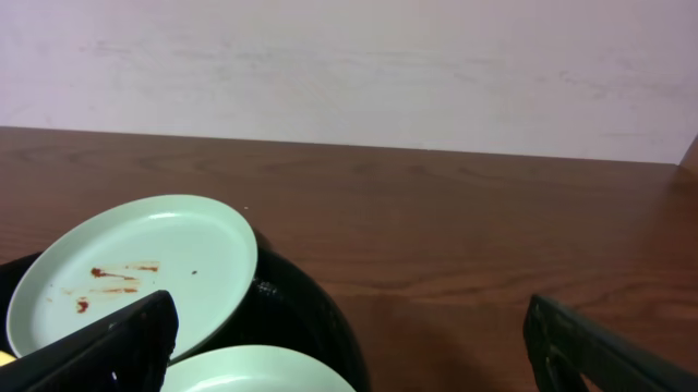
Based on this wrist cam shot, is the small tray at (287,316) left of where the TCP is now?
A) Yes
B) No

A) Yes

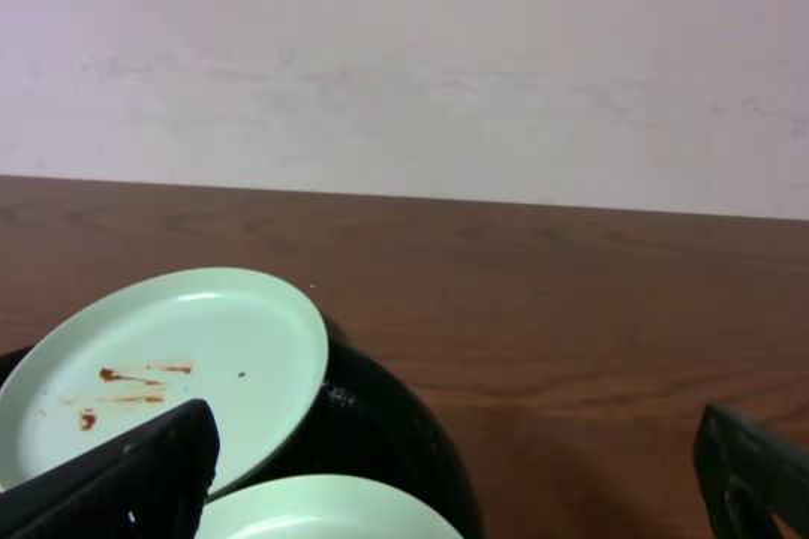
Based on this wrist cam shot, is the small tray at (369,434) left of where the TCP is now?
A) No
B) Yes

B) Yes

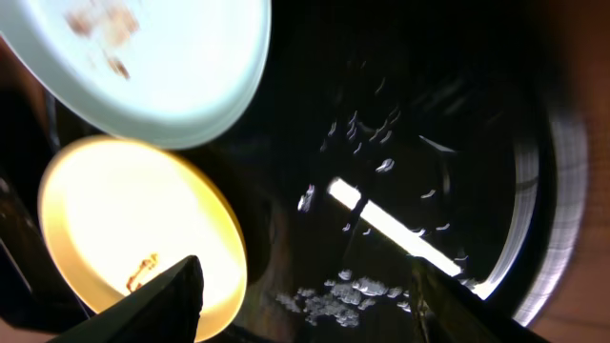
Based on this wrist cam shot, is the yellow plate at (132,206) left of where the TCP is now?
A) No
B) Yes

B) Yes

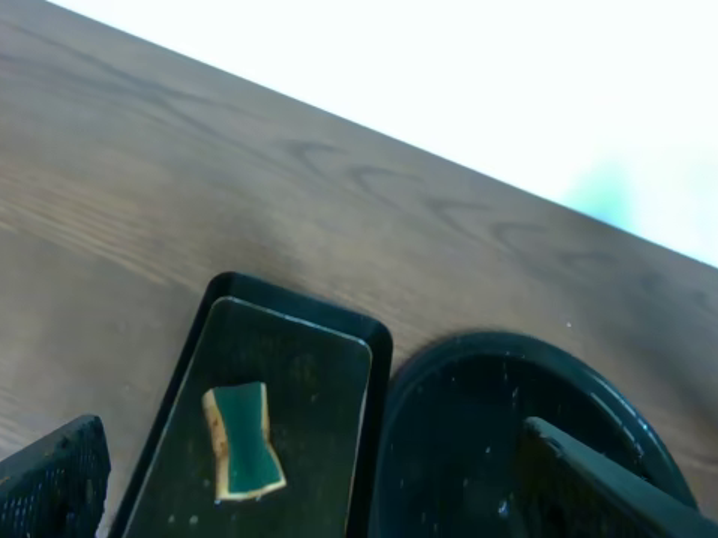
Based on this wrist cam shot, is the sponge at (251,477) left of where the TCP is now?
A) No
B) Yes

B) Yes

